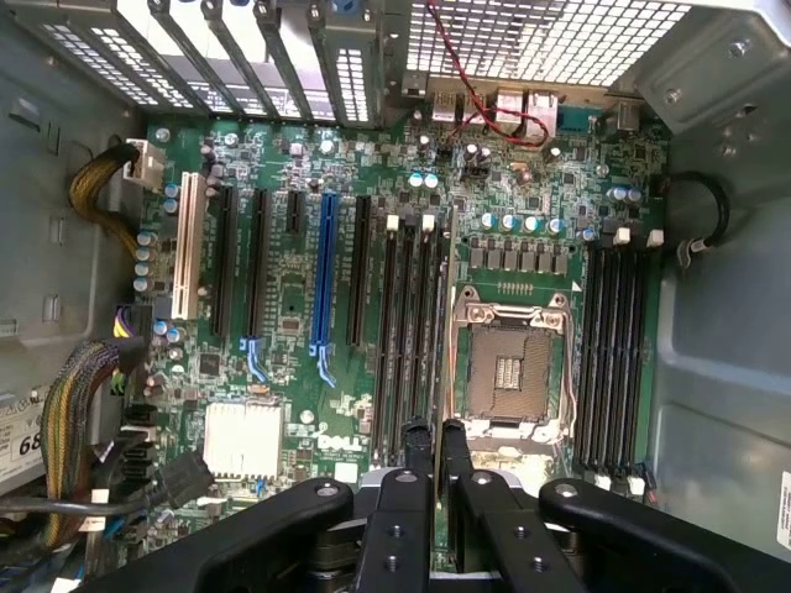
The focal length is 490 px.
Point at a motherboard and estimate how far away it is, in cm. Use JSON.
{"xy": [341, 284], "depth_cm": 29.6}
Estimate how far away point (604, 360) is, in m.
0.296
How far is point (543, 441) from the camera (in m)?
0.295
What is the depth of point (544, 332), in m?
0.296
